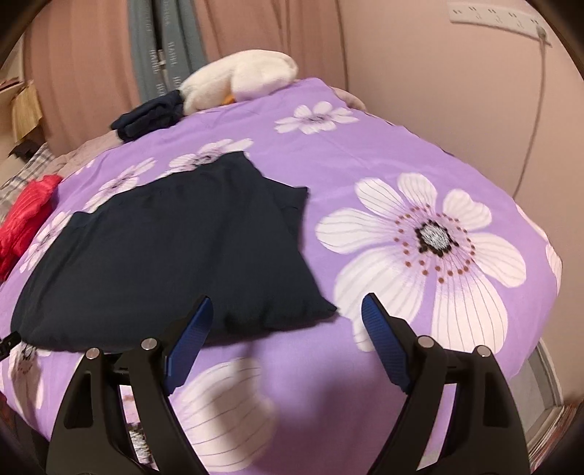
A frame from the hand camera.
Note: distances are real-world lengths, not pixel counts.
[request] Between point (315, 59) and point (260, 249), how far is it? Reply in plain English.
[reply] Around 58.6 inches.
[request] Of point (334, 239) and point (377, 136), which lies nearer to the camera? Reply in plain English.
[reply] Point (334, 239) is in front.
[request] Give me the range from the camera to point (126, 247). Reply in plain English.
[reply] About 8.8 inches.
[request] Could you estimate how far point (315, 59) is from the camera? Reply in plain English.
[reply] Somewhere near 43.4 inches.
